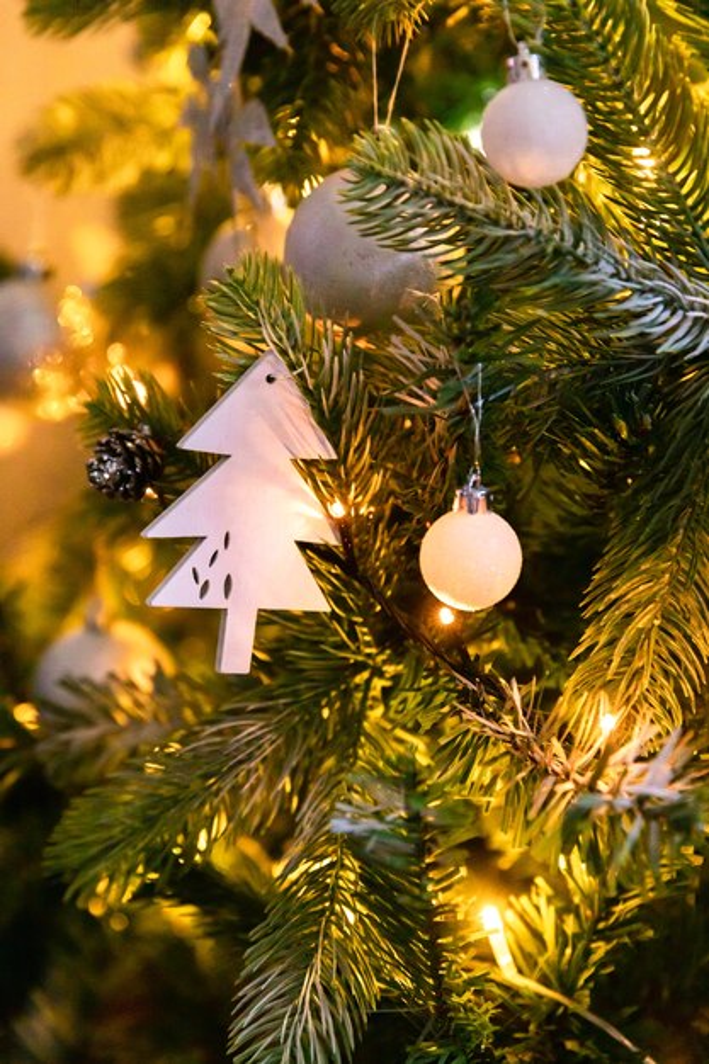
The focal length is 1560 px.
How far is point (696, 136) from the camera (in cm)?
47.2
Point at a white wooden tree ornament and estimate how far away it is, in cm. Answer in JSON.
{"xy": [249, 512], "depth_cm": 49.8}
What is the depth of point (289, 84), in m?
0.629
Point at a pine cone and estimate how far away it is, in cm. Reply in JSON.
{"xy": [124, 464], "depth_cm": 54.5}
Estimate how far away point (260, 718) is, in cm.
55.3
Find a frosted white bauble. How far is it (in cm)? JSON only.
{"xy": [351, 262], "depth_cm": 52.1}
